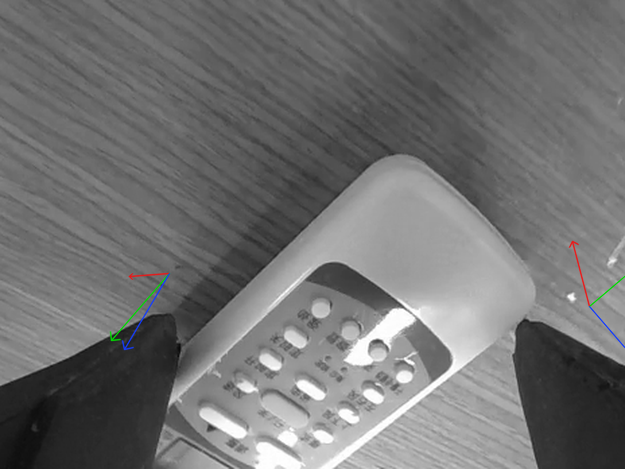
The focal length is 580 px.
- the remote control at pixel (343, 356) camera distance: 14 cm
